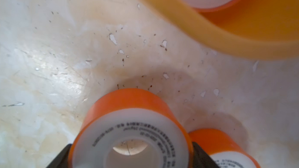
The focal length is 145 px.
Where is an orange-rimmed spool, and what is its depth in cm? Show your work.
Location: (129, 109)
Edges: (72, 145), (192, 145)
Apparent size = 192 - 72 = 120 px
True size: about 7.2 cm
Distance = focal length * true size / apparent size = 145 * 7.2 / 120 = 8.7 cm
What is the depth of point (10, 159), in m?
0.124
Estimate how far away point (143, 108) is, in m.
0.084
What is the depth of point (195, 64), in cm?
11.6
